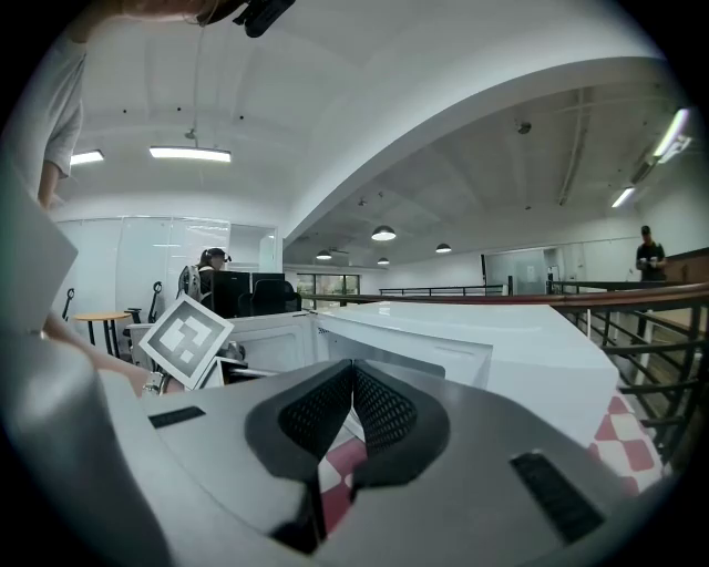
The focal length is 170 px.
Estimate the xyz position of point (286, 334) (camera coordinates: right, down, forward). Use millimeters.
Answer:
(-142, 109, 322)

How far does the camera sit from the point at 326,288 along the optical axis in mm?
6242

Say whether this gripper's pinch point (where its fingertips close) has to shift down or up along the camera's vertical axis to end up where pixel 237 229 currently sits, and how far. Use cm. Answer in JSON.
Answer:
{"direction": "up", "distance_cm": 108.4}

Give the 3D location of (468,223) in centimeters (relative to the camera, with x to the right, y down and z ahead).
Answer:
(383.0, -200.9, 487.5)

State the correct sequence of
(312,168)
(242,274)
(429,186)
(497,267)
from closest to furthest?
(242,274) < (312,168) < (429,186) < (497,267)

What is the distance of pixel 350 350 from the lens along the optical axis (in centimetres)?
44.2

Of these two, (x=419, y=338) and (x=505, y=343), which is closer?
(x=505, y=343)

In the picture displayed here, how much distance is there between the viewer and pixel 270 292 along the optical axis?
1218mm

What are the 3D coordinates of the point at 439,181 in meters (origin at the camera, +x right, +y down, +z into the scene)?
(1.939, -2.339, 3.276)

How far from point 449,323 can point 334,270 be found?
6.156 m

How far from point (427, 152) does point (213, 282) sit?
3651 mm

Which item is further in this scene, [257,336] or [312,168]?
[312,168]

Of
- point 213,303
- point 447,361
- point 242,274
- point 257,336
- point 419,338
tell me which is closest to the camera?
point 447,361

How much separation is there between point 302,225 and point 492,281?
6181mm

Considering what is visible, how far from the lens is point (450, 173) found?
2966mm

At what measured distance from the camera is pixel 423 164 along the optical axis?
109.59 inches

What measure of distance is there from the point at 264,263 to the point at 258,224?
2.589 ft

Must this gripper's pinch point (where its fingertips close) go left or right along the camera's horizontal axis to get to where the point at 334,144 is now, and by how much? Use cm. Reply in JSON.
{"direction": "left", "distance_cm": 26.2}

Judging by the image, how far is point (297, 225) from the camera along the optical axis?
2.654 m

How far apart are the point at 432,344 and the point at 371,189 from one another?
4.064m

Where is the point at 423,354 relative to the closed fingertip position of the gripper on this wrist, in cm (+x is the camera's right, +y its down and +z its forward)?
(8.3, 2.8, 6.3)

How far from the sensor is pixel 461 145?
2148 mm

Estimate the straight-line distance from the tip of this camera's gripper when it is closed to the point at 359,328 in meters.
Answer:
0.145

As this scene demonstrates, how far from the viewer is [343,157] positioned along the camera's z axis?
1571 millimetres

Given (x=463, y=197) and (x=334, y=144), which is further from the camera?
(x=463, y=197)

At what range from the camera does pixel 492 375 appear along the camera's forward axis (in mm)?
99

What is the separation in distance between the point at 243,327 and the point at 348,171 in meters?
1.709
